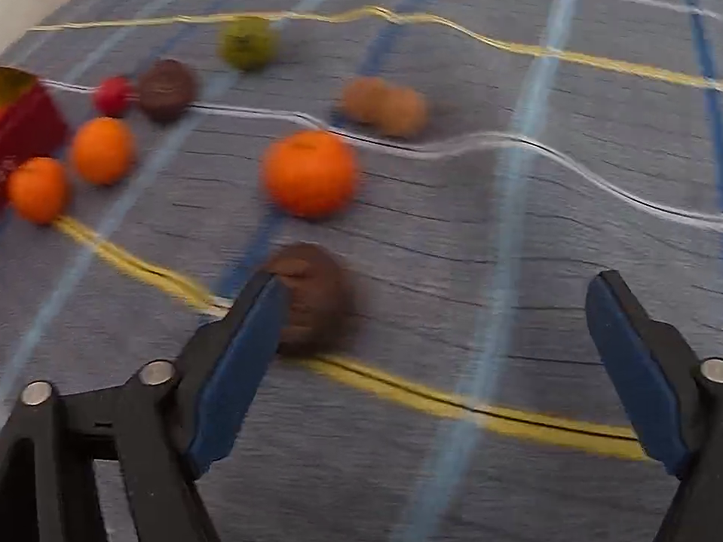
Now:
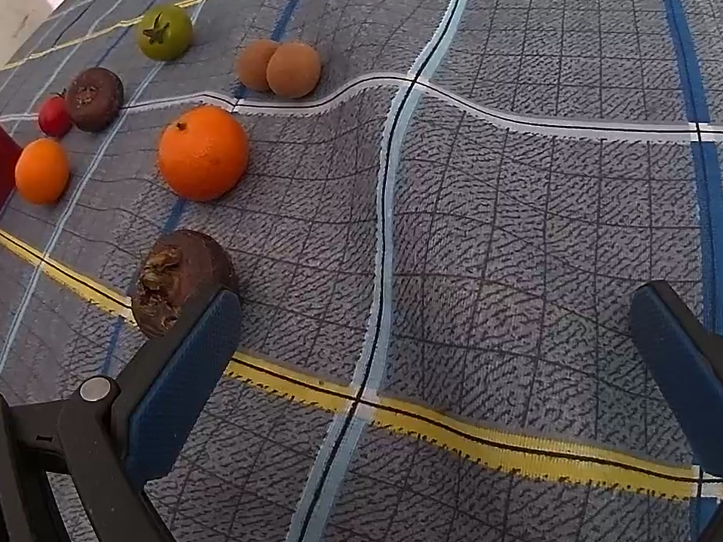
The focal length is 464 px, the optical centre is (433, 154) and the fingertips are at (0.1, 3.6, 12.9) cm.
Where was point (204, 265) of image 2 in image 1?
[328, 279]
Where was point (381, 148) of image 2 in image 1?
[502, 202]
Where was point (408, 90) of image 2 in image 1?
[524, 155]
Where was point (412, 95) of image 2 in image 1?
[527, 160]
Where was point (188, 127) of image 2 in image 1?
[315, 149]
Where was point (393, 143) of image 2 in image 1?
[514, 198]
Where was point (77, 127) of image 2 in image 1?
[142, 114]
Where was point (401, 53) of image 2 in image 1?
[509, 118]
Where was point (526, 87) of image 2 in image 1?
[603, 167]
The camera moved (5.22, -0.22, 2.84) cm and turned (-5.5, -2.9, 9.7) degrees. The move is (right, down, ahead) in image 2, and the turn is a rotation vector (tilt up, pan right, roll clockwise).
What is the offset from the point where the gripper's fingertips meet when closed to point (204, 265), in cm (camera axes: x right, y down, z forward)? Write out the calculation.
In image 1: (328, 279)
Lens distortion: too large to triangulate
Estimated depth ≈ 12.9 cm
Right of the camera ≈ -7.1 cm
Down from the camera ≈ 3.5 cm
Offset = (right, down, depth) - fingertips = (-7.1, 3.5, 12.9) - (0.1, 3.6, 12.9) = (-7.2, -0.1, 0.0) cm
Between the fingers? no
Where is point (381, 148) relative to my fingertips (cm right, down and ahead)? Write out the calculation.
In image 1: (502, 202)
Lens distortion: small
Corrected for the turn = (502, 202) rotated by (5.5, 2.9, -9.7) degrees = (529, 143)
Disparity in x = 529 - 381 = 148 px
Pixels from centre = 529 - 433 = 96 px
Depth = (focal length · move right - pixels from centre · move ahead) / disparity = (464 · 5.22 - 96 · 2.84) / 148 = (2422.08 - 272.64) / 148 = 2149.44 / 148 = 14.5 cm
Right of the camera = (x - centre x) · depth / focal length = (381 - 433) · 14.5 / 464 = -1.6 cm
Down from the camera = (y - centre y) · depth / focal length = (148 - 154) · 14.5 / 464 = -0.2 cm
Offset = (right, down, depth) - fingertips = (-1.6, -0.2, 14.5) - (0.1, 3.6, 12.9) = (-1.7, -3.8, 1.6) cm
Between the fingers? no
